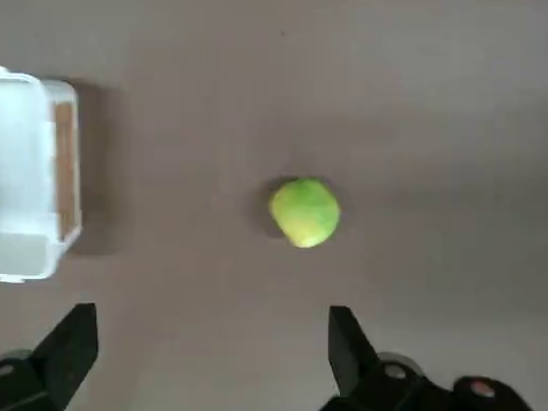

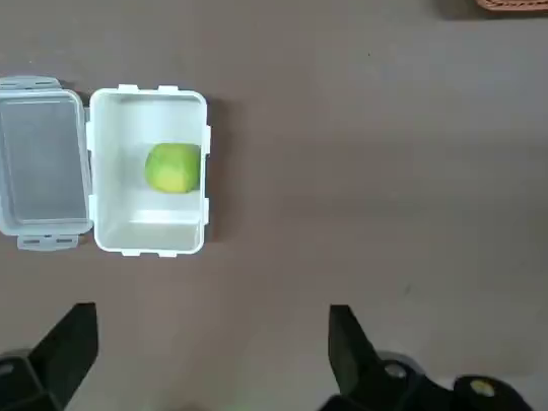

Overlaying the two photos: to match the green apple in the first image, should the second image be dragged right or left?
right
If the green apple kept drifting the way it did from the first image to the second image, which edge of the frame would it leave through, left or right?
left
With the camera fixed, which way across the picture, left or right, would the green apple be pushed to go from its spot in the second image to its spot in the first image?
right
